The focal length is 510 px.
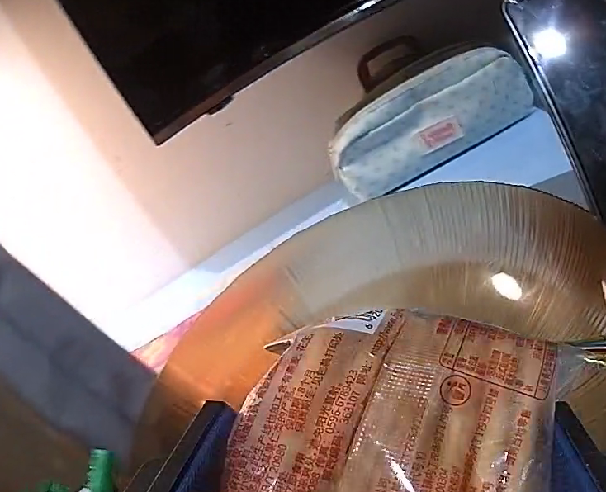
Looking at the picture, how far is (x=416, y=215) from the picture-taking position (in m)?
0.295

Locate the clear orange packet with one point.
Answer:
(394,468)

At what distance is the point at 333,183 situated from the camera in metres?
0.536

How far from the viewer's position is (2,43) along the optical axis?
1.399 feet

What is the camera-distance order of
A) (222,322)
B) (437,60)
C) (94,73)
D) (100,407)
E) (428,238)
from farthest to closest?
(94,73), (437,60), (222,322), (428,238), (100,407)

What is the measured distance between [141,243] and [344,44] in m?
0.306

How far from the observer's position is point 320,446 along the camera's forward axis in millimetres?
94

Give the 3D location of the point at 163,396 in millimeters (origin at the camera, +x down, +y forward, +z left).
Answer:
(87, 282, 84)

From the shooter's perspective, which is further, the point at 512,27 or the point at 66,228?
the point at 66,228

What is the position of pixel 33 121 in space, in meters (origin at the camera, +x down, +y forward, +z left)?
(-0.132, 0.473, 0.289)

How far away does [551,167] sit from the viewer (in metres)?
0.351

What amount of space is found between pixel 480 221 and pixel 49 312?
24.5cm

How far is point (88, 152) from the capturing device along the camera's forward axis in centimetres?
49.9

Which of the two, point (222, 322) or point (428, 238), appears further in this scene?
point (222, 322)

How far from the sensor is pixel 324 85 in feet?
1.597

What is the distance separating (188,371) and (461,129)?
11.78 inches

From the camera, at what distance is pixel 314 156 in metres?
0.526

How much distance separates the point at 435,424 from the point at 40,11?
51.3cm
